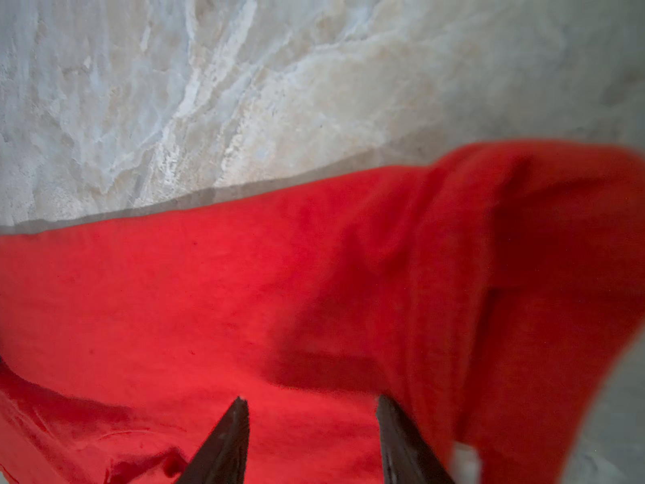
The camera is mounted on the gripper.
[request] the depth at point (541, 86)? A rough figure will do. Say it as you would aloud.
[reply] Seven centimetres
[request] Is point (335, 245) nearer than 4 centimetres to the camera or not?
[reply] No
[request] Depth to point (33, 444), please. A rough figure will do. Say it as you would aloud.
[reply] Twenty-six centimetres
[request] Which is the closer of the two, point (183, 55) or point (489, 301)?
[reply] Point (489, 301)
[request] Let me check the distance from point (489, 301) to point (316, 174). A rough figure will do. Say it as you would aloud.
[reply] Seven centimetres
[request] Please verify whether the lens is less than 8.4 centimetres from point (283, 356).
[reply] No
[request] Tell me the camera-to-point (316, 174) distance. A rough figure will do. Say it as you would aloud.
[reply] Ten centimetres
